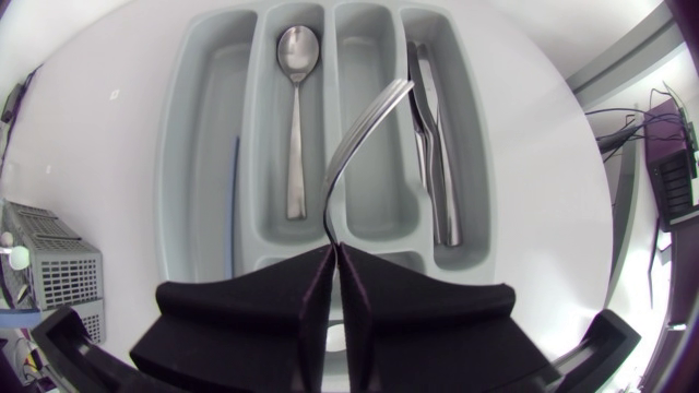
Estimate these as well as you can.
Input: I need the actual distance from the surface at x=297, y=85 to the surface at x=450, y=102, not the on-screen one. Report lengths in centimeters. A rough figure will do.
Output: 15 cm.
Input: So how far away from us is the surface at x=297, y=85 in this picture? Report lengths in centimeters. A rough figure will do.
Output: 23 cm.
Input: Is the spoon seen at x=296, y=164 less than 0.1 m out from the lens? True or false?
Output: False.
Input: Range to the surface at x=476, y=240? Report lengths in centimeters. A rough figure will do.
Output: 18 cm.
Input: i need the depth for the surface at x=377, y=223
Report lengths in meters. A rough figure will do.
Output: 0.21 m.
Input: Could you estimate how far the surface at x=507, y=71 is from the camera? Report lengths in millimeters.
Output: 264 mm.
